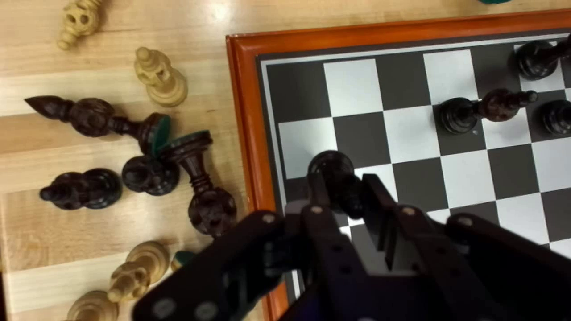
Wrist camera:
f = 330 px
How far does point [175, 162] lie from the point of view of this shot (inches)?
8 inches
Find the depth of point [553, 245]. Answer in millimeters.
255 millimeters
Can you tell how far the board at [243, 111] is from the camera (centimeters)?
23 centimeters
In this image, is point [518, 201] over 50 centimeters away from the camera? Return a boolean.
false
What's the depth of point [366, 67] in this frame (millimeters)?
241 millimeters
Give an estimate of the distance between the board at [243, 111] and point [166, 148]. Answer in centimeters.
6 centimeters
